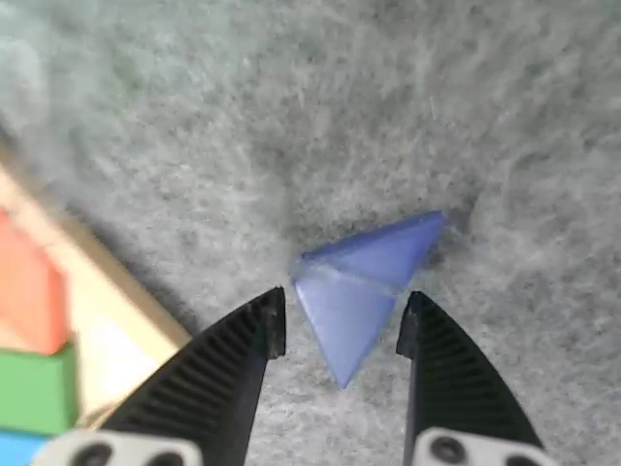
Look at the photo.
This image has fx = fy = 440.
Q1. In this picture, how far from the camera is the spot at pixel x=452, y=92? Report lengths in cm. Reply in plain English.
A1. The spot at pixel x=452, y=92 sits 11.0 centimeters from the camera.

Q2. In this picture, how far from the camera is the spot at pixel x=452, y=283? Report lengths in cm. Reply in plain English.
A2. The spot at pixel x=452, y=283 sits 13.1 centimeters from the camera.

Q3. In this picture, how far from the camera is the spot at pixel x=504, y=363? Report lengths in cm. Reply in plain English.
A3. The spot at pixel x=504, y=363 sits 14.0 centimeters from the camera.

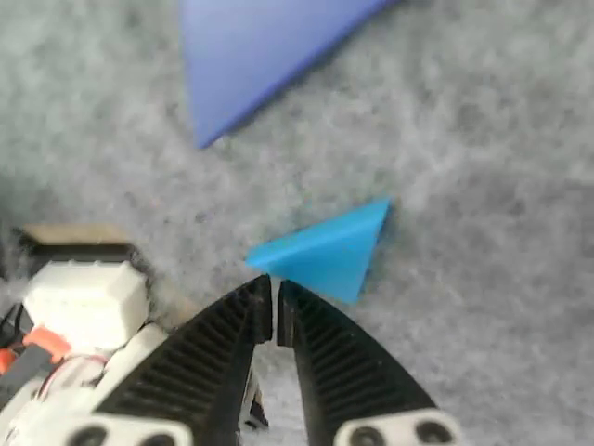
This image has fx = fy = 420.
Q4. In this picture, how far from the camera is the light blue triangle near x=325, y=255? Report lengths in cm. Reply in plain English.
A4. The light blue triangle near x=325, y=255 sits 10.8 centimeters from the camera.

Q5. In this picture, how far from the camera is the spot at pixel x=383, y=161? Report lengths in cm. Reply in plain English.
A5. The spot at pixel x=383, y=161 sits 9.3 centimeters from the camera.

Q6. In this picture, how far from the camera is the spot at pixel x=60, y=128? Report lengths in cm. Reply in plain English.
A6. The spot at pixel x=60, y=128 sits 11.9 centimeters from the camera.

